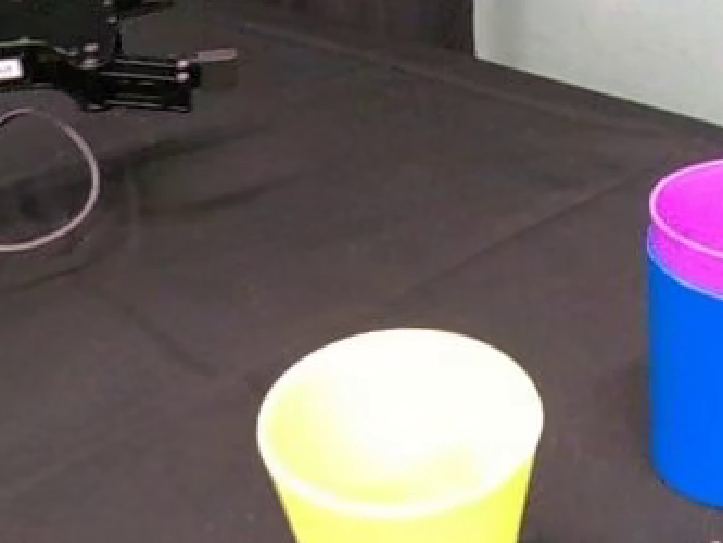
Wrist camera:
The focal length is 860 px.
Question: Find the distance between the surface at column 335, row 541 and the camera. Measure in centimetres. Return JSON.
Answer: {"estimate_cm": 17.4}

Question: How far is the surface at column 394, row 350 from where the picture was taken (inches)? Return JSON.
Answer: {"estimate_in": 8.4}

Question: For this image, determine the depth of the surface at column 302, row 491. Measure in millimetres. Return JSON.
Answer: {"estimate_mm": 170}

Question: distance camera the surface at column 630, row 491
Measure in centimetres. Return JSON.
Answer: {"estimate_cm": 27.2}

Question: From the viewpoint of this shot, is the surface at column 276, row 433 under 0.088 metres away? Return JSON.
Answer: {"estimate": false}

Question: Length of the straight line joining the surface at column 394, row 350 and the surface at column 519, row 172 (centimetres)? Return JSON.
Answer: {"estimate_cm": 29.6}

